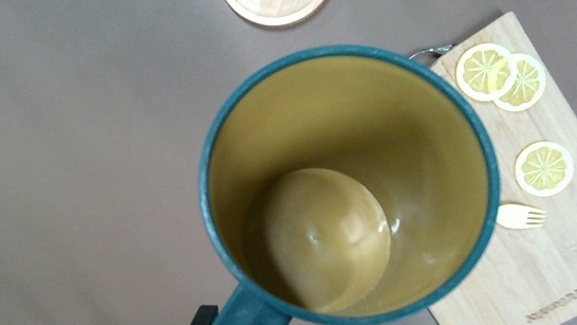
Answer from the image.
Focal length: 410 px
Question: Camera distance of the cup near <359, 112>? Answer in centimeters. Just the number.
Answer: 13.9

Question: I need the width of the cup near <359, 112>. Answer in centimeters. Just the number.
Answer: 7.9

